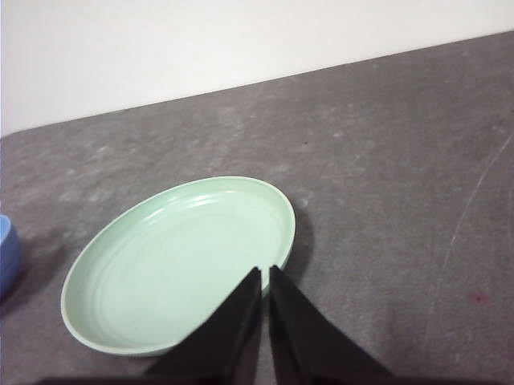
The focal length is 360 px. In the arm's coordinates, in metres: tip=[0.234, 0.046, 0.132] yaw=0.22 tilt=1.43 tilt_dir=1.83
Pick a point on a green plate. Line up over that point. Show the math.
Green plate: at (178, 260)
Where the gripper would land: below the picture
Offset right in the picture ≈ -0.115 m
Offset up in the picture ≈ 0.165 m
Picture right, in the arm's axes = (cos(yaw), sin(yaw)) = (cos(0.22), sin(0.22)) = (0.976, 0.218)
Picture up, in the arm's axes = (-sin(yaw), cos(yaw)) = (-0.218, 0.976)
Move = offset right · picture right + offset up · picture up = -0.115 · (0.976, 0.218) + 0.165 · (-0.218, 0.976) = (-0.148, 0.136) m
Target = tip + move = (0.234, 0.046) + (-0.148, 0.136) = (0.086, 0.182) m
Distance to move = √((-0.148)² + 0.136²) = 0.201 m
Lined up before the move (within 0.02 m)? 0.201 ≥ 0.02, so no
